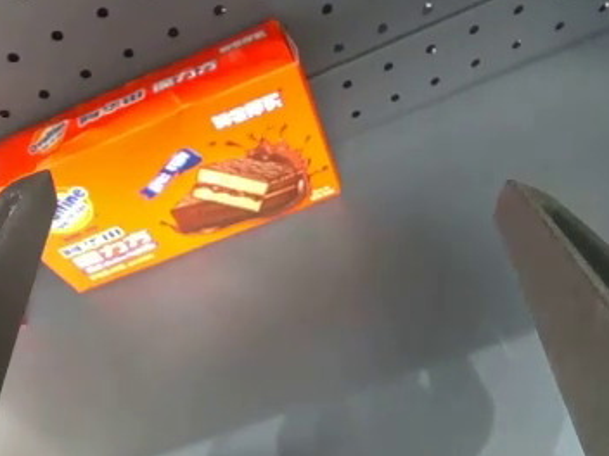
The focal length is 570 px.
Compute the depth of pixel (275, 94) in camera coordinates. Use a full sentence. The estimated depth of pixel (275, 94) from the camera is 27.0 cm.
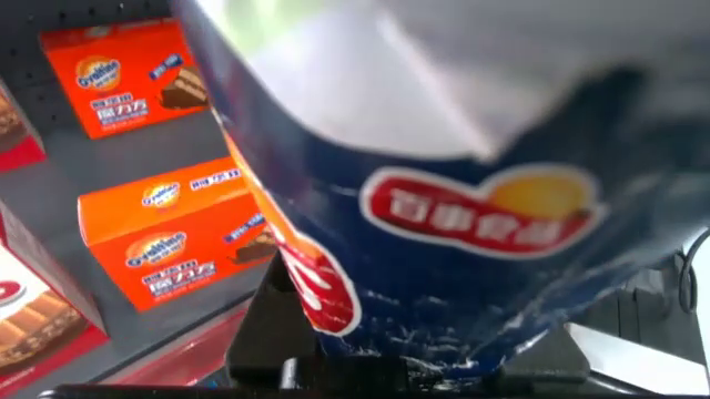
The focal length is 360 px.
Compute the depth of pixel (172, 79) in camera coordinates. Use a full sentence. The estimated depth of pixel (172, 79) from the camera is 41.8 cm.
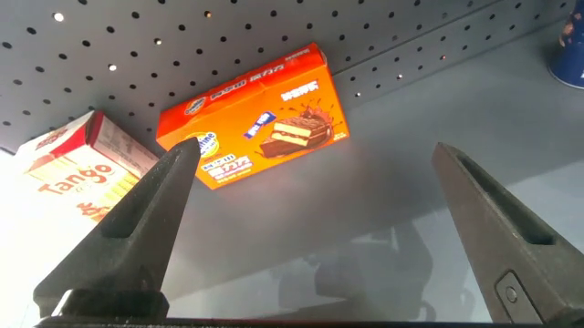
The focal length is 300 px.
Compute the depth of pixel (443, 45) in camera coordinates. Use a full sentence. The estimated depth of pixel (443, 45) from the camera is 31.4 cm.
